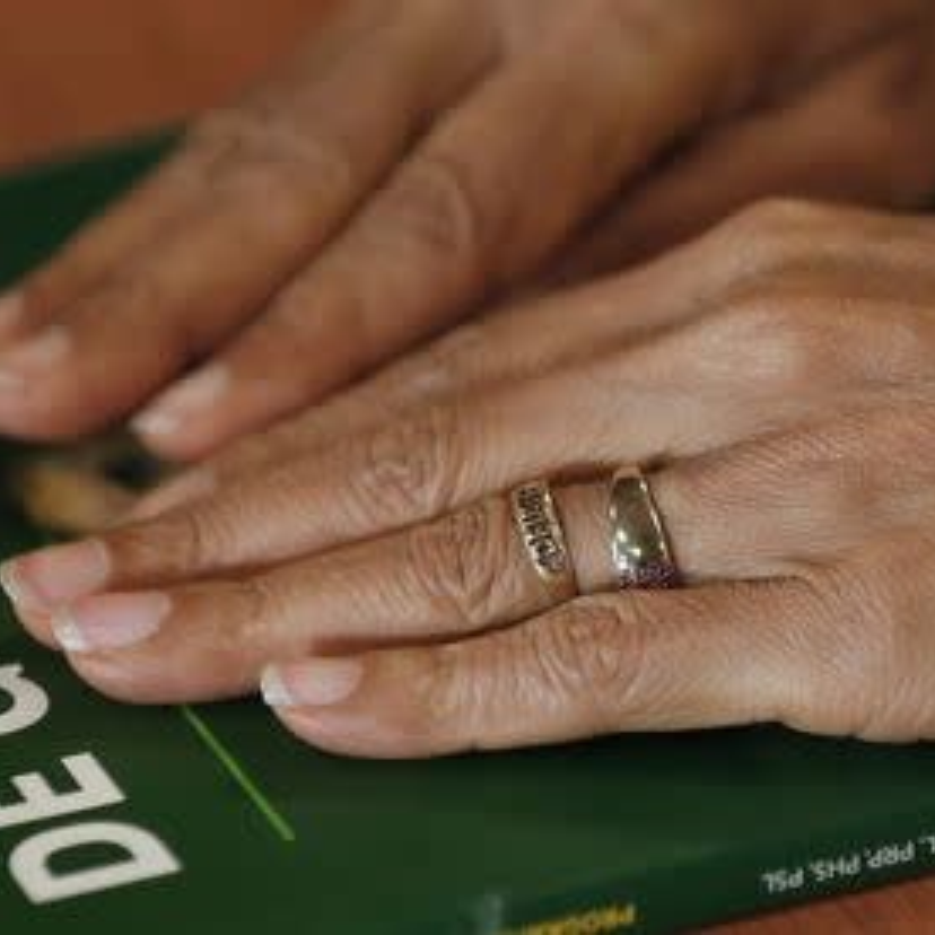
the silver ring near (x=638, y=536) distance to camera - 61 cm
